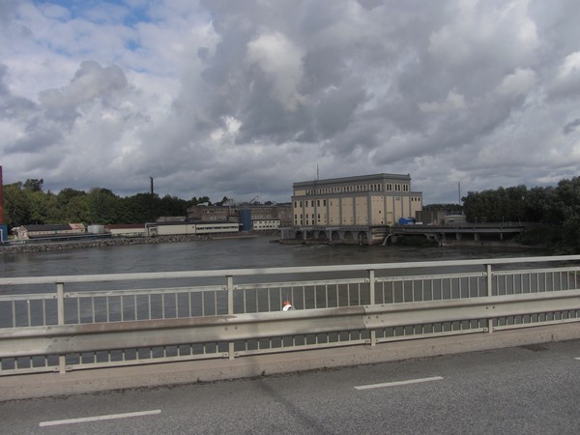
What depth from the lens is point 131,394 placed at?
17.5ft

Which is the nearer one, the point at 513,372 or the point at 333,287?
the point at 513,372

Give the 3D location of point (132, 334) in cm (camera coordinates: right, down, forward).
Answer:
(-184, 137, 564)

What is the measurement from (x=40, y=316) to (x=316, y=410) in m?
20.5

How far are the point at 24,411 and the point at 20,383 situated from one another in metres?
0.53

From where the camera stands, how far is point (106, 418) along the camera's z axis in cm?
468

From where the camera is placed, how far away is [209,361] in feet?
20.0

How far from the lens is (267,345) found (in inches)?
559

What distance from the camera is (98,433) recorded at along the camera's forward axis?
430 cm

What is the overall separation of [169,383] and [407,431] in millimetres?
2800

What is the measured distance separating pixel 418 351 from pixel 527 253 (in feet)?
241

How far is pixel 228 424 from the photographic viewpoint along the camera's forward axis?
4480mm

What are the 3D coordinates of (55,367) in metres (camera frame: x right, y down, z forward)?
(-2.78, 1.78, 5.73)

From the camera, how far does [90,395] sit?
531 centimetres

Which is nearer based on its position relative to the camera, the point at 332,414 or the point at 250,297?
the point at 332,414

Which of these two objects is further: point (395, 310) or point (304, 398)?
point (395, 310)

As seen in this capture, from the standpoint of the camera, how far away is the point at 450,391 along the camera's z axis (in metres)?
5.37

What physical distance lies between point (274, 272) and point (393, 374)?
1.98 meters

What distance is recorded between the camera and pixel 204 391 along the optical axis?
5418mm

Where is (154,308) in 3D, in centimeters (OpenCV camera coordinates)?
(-602, 405, 2141)

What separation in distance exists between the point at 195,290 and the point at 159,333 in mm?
698

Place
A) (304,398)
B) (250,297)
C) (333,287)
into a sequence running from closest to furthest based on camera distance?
1. (304,398)
2. (250,297)
3. (333,287)

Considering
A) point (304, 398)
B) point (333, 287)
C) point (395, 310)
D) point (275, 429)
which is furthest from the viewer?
point (333, 287)
